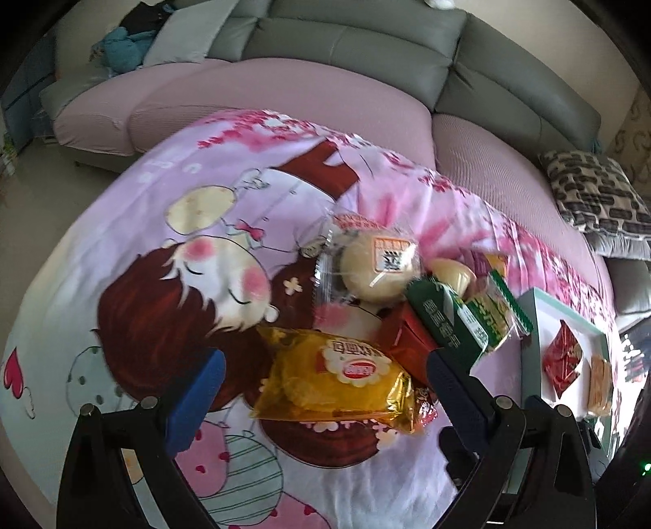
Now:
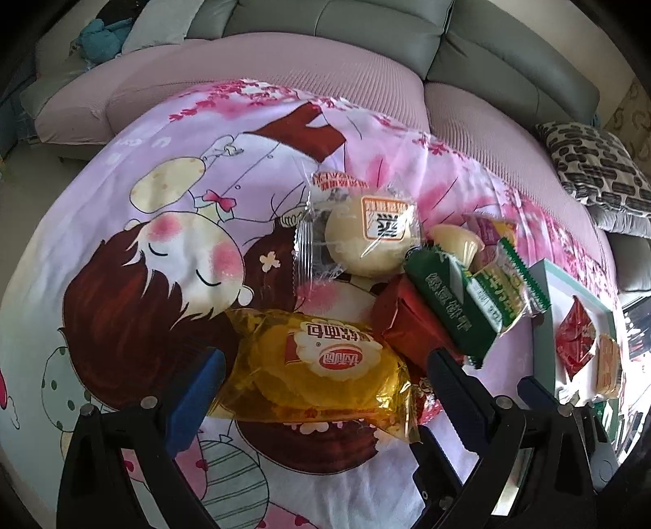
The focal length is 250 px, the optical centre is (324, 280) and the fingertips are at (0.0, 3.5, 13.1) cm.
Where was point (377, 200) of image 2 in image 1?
[385, 239]
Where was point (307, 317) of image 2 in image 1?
[327, 334]
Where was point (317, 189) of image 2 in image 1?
[335, 227]
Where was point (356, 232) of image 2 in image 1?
[368, 265]
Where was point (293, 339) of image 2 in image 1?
[322, 354]
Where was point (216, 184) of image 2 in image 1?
[247, 215]
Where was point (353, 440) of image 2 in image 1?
[359, 439]
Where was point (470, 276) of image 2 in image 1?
[462, 303]
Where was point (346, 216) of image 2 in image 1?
[360, 252]
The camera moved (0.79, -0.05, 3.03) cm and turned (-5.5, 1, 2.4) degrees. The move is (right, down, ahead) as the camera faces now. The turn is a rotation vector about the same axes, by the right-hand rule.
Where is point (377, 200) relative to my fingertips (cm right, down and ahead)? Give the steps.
Match in image 1: (385, 239)
Lens distortion: too large to triangulate
Depth ≈ 13.4 cm
Right of the camera ≈ 3.0 cm
Down from the camera ≈ -4.5 cm
Offset = (right, down, depth) − fingertips = (3.0, -4.5, 13.4) − (0.0, 3.5, 13.1) = (3.0, -8.0, 0.3) cm
Between the fingers? no
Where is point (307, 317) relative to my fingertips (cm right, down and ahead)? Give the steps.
Match in image 1: (327, 334)
Lens distortion: small
With the camera's turn undone = (327, 334) rotated by (5.5, -1, -2.4) degrees = (324, 309)
Disparity in x = 324 − 307 = 17 px
Pixels from centre = 324 − 324 = 0 px
Depth = (focal length × move right − pixels from centre × move ahead) ÷ disparity = (250 × 0.79 − 0 × 3.03) ÷ 17 = (197.5 − 0) ÷ 17 = 197.5 ÷ 17 = 11.6 cm
Right of the camera = (x − centre x) × depth ÷ focal length = (307 − 324) × 11.6 ÷ 250 = -0.8 cm
Down from the camera = (y − centre y) × depth ÷ focal length = (317 − 280) × 11.6 ÷ 250 = 1.7 cm
Offset = (right, down, depth) − fingertips = (-0.8, 1.7, 11.6) − (0.0, 3.5, 13.1) = (-0.8, -1.8, -1.5) cm
Between the fingers? no
